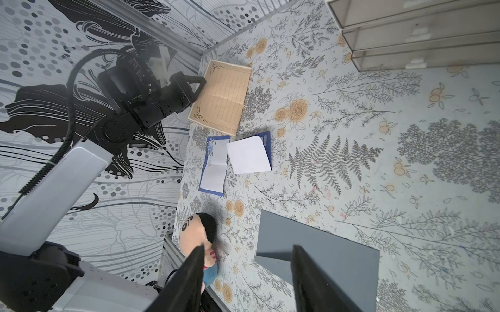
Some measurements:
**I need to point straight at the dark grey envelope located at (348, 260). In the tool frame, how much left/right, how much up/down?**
Right 154mm; down 169mm

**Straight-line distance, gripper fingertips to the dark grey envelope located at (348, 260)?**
Roughly 256mm

